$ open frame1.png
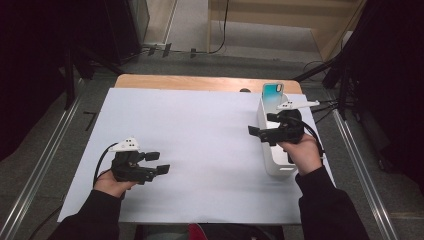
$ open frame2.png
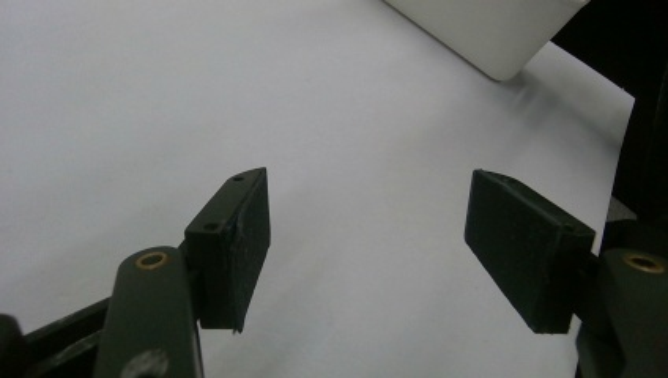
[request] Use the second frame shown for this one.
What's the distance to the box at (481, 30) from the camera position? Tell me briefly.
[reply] Roughly 33.4 centimetres from the viewpoint.
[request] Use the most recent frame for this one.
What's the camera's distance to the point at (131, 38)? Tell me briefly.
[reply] 22.9 centimetres or so.
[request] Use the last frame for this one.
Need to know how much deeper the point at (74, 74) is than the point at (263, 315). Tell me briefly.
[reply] Estimated 4.1 centimetres.
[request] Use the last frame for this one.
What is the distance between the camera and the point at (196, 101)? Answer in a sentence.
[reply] It's roughly 21.6 centimetres from the lens.
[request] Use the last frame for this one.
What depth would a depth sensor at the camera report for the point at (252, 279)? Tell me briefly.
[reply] Estimated at 8.9 centimetres.
